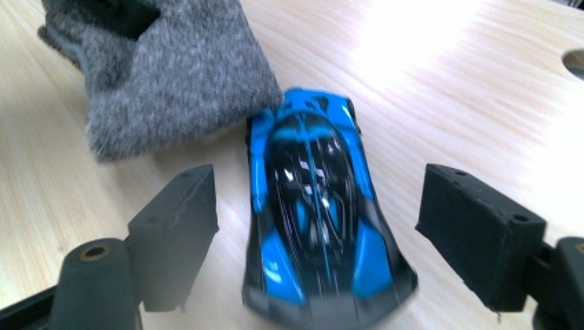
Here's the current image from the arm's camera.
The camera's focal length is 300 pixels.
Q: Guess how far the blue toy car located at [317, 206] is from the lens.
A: Around 5.3 in
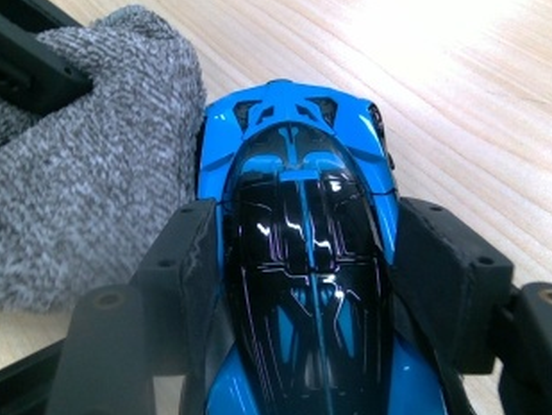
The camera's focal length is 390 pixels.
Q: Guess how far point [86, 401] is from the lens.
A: Around 1.8 in
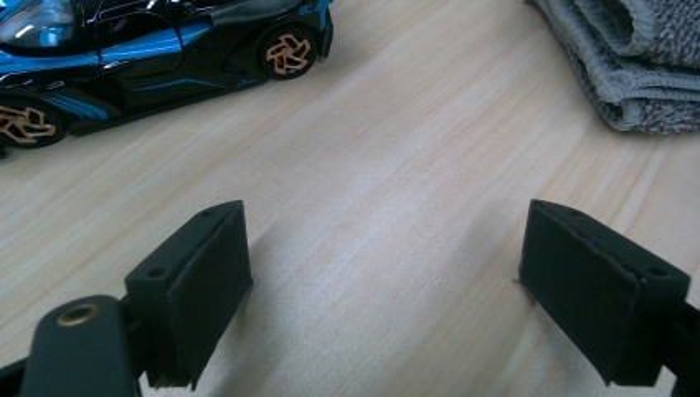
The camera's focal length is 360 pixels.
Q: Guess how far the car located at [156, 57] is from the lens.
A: Around 4.5 in
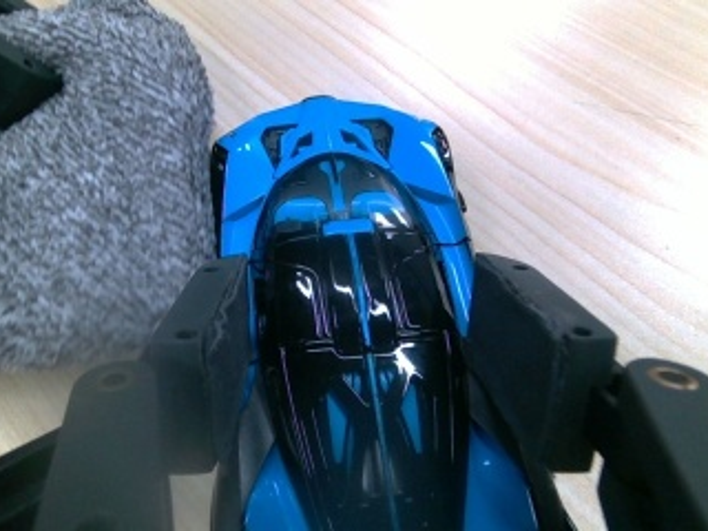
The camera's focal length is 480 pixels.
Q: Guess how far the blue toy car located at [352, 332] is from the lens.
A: Around 3.3 in
